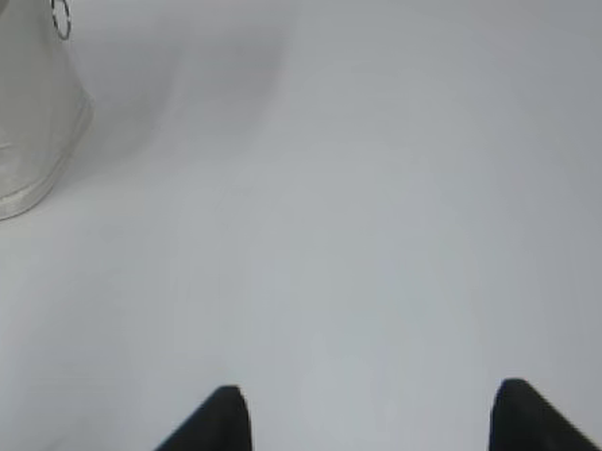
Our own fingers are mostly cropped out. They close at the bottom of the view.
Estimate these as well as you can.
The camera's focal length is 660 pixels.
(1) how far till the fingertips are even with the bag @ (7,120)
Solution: 12.9 inches
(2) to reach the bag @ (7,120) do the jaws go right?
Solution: no
